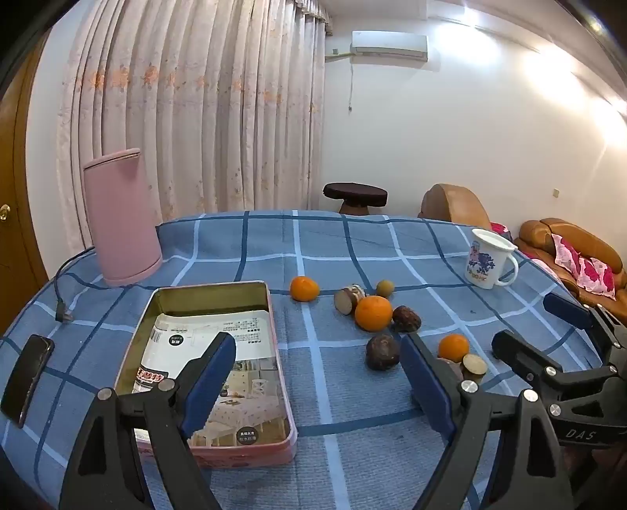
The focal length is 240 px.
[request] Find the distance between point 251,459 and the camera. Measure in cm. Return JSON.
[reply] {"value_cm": 12.5}
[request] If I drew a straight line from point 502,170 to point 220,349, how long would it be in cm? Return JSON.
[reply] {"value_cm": 288.6}
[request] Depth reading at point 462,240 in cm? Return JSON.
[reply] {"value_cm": 51.4}
